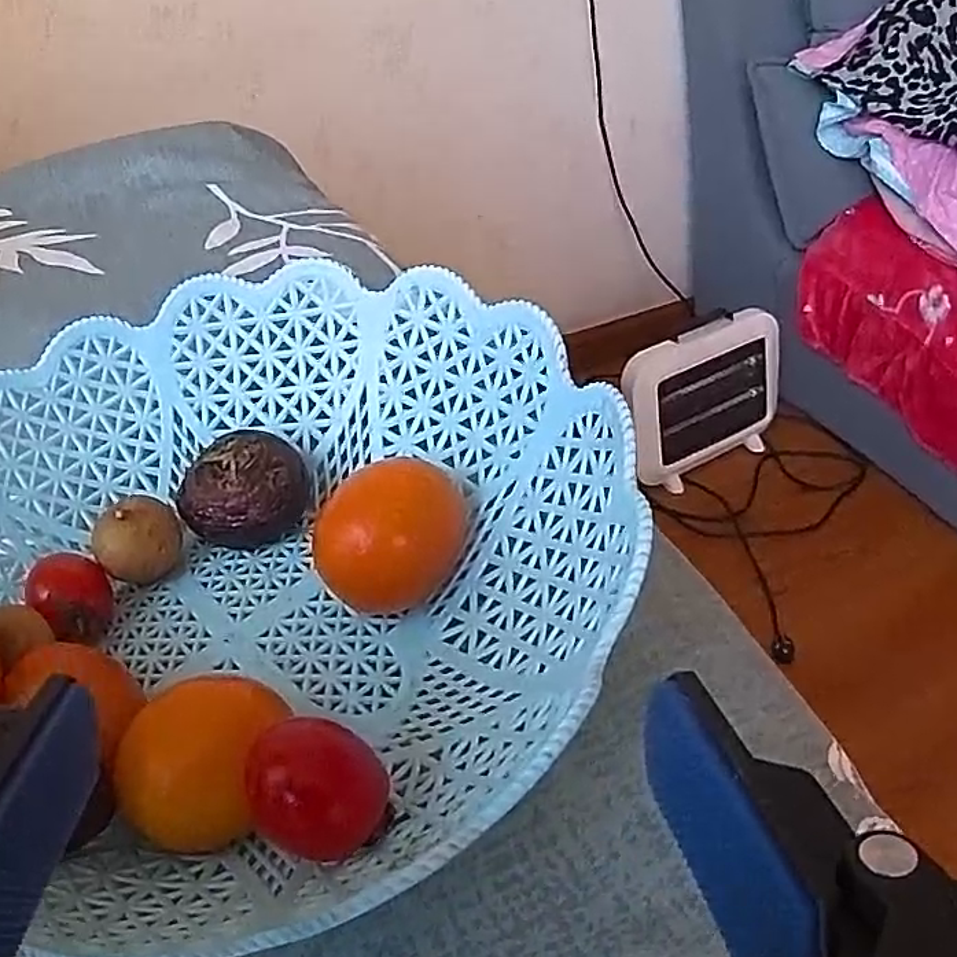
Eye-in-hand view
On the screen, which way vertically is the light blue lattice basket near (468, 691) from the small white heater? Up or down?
down
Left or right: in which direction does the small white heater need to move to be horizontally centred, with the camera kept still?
left
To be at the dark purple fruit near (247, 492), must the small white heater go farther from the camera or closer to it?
closer
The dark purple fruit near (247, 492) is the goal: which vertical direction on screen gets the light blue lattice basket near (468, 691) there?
up
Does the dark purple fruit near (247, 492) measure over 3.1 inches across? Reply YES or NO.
NO
